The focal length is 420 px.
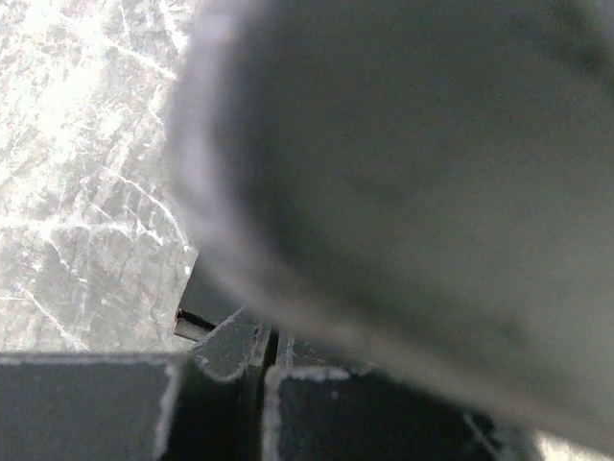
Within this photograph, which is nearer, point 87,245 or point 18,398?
point 18,398

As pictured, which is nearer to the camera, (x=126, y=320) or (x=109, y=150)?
(x=126, y=320)

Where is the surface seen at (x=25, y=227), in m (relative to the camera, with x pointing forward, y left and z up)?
(0.239, 0.165, 0.002)

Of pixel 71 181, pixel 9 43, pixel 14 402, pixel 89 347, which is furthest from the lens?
pixel 9 43

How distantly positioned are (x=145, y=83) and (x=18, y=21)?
10.7 cm

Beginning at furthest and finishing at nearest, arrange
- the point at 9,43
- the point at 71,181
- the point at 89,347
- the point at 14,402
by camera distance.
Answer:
the point at 9,43 → the point at 71,181 → the point at 89,347 → the point at 14,402

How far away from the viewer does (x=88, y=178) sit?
25.2cm

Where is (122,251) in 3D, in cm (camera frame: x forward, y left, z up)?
(23.8, 10.7, -1.2)

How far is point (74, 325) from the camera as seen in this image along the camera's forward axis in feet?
0.730

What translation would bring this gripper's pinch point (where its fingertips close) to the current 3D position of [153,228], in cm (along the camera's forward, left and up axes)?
(9.5, 8.3, 2.0)

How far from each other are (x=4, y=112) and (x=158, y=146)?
0.104 metres

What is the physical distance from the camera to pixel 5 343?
21.7cm

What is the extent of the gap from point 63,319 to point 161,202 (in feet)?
0.276

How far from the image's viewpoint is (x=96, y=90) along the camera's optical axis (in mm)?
273

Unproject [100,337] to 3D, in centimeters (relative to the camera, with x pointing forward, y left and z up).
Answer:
(22.1, 11.2, -5.8)

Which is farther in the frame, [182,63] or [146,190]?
[182,63]

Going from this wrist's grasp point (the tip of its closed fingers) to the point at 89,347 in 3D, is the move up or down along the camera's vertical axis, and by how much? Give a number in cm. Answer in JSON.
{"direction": "down", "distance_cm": 4.4}

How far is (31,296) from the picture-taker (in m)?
0.226

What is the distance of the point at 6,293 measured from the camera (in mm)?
226

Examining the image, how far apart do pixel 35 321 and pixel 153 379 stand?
23.6 cm

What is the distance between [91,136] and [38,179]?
0.133ft

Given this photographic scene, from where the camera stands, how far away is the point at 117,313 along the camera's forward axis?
226 millimetres

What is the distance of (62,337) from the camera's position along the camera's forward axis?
0.220m

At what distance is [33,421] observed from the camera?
3.1 centimetres

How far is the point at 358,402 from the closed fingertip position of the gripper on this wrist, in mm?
118

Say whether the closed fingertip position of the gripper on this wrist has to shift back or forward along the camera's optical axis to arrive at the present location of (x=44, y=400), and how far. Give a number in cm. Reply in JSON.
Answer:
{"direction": "back", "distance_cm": 11.8}

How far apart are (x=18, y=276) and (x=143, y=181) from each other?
8.7cm
